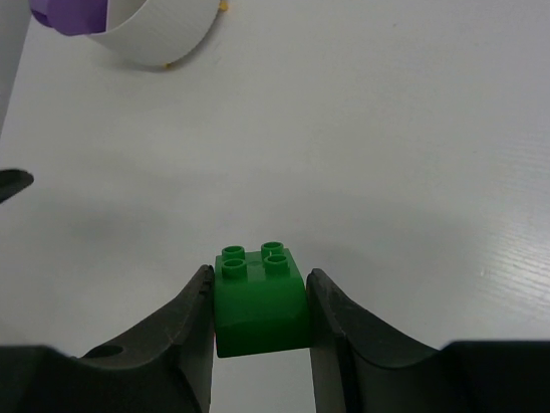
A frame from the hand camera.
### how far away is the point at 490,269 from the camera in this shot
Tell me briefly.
The point at 490,269 appears at a camera distance of 280 mm.

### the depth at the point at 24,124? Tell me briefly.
The z-distance from the camera to the point at 24,124 is 539 mm.

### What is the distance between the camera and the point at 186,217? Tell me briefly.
Seen from the camera, the point at 186,217 lies at a depth of 401 mm.

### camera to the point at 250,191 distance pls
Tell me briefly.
The z-distance from the camera to the point at 250,191 is 371 mm.

